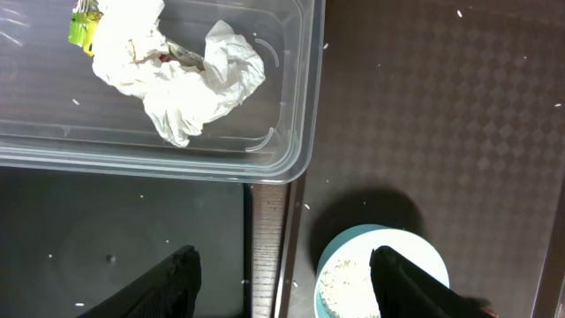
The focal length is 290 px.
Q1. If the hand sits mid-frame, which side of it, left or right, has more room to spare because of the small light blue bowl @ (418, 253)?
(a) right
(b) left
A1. (b)

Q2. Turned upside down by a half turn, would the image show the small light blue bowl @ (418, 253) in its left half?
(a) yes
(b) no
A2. (a)

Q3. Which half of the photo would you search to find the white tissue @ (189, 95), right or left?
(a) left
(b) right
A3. (a)

